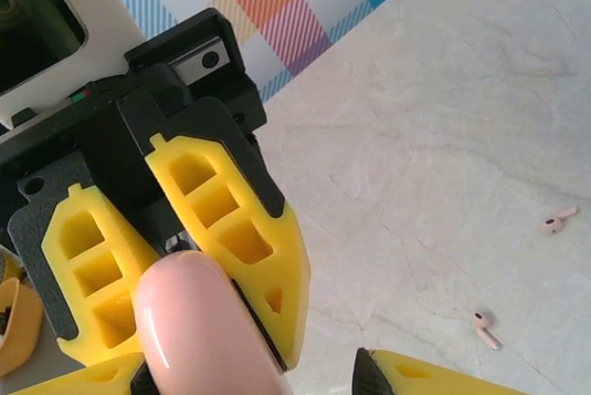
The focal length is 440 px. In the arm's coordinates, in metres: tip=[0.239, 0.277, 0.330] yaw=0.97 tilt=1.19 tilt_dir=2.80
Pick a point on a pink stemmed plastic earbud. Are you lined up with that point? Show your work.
Pink stemmed plastic earbud: at (482, 322)
Spot straight below the gripper: (256, 374)
Error right in the image ≈ 0.028 m
Error up in the image ≈ 0.114 m
Image right, in the arm's axes = (cos(yaw), sin(yaw)) = (cos(0.97), sin(0.97)) = (0.565, 0.825)
Image up, in the arm's axes = (-sin(yaw), cos(yaw)) = (-0.825, 0.565)
Move = error right × image right + error up × image up = 0.028 × (0.565, 0.825) + 0.114 × (-0.825, 0.565) = (-0.078, 0.088) m
Target = tip + move = (0.239, 0.277) + (-0.078, 0.088) = (0.161, 0.365) m
Distance to move = √((-0.078)² + 0.088²) = 0.118 m
Lined up (within 0.02 m)? 0.118 ≥ 0.02, so no
